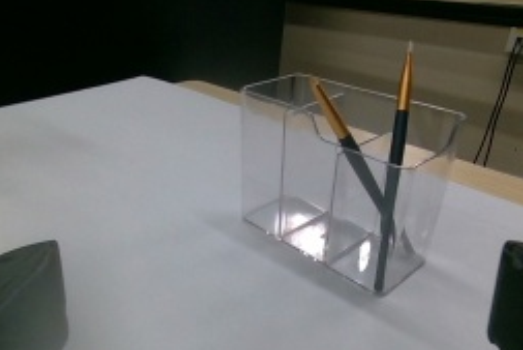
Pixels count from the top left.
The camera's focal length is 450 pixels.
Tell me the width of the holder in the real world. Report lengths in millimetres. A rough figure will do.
The holder: about 133 mm.

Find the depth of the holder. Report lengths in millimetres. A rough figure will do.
257 mm.

